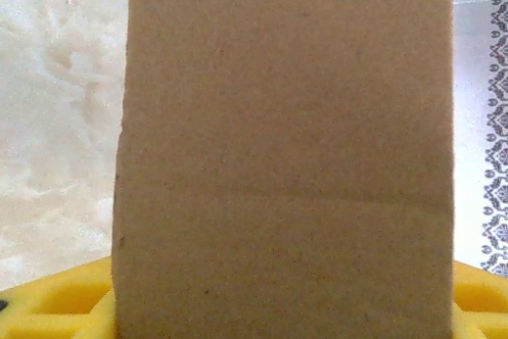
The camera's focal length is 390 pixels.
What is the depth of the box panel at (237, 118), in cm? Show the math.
Physical size ≈ 4.5 cm
Edges: (122, 118), (451, 118)
Apparent size = 451 - 122 = 329 px
Distance = focal length · physical size / apparent size = 390 · 4.5 / 329 = 5.3 cm
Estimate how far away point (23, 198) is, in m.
0.17
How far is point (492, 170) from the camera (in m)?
0.61
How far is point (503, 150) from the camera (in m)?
0.61
